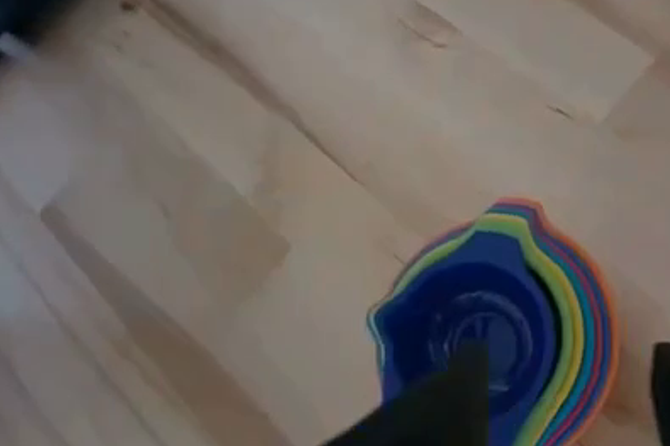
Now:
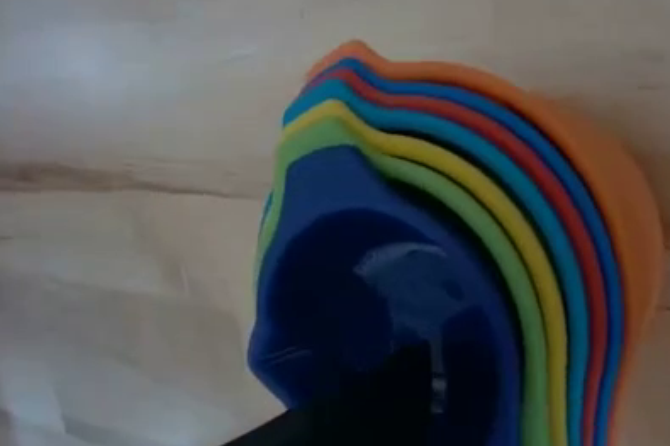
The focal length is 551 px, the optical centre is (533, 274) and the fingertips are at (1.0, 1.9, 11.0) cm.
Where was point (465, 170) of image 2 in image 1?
[567, 285]
